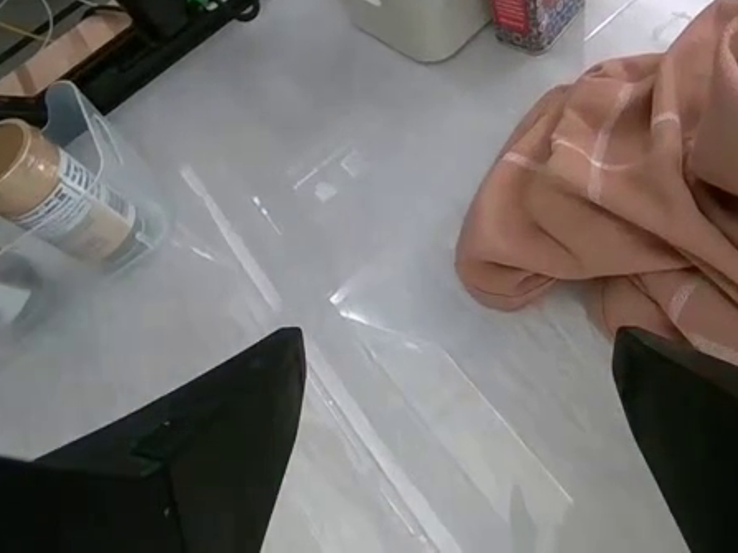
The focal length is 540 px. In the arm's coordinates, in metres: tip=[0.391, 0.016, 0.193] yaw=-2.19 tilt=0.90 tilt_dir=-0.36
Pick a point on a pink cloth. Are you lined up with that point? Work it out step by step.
Pink cloth: at (707, 182)
Spot straight below the gripper: (552, 470)
Error right in the picture ≈ 0.090 m
Error up in the picture ≈ 0.116 m
Picture right, in the arm's axes = (cos(yaw), sin(yaw)) = (cos(-2.19), sin(-2.19)) = (-0.580, -0.814)
Picture up, in the arm's axes = (-sin(yaw), cos(yaw)) = (0.814, -0.580)
Move = error right × picture right + error up × picture up = 0.090 × (-0.580, -0.814) + 0.116 × (0.814, -0.580) = (0.042, -0.141) m
Goal = tip + move = (0.391, 0.016) + (0.042, -0.141) = (0.433, -0.125) m
Distance to move = √(0.042² + (-0.141)²) = 0.147 m
Lined up (within 0.02 m)? 0.147 ≥ 0.02, so no
